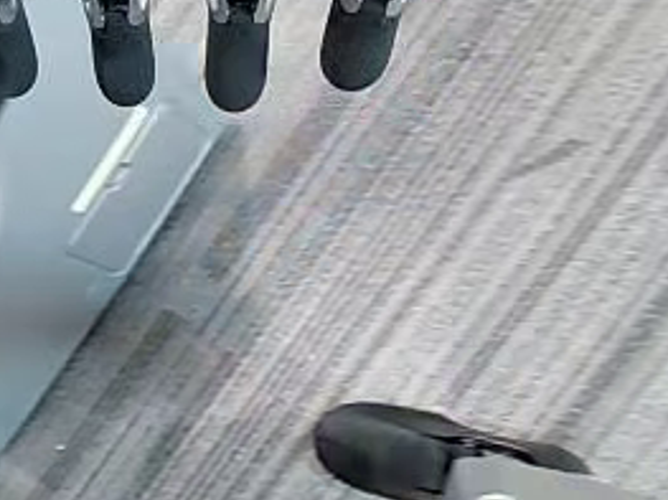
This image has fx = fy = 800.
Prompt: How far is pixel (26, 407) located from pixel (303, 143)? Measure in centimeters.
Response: Taking depth into account, pixel (26, 407) and pixel (303, 143) are 30.2 cm apart.

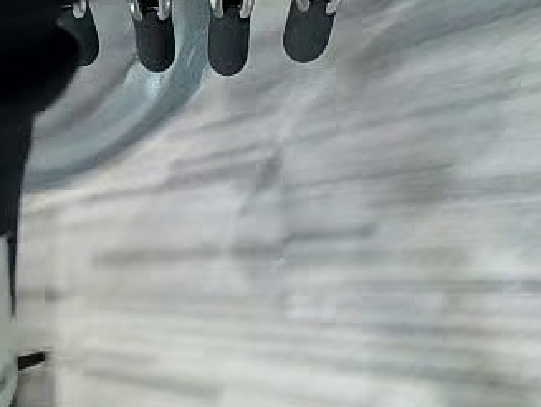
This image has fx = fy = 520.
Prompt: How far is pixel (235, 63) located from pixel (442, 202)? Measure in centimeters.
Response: Taking depth into account, pixel (235, 63) and pixel (442, 202) are 46.9 cm apart.

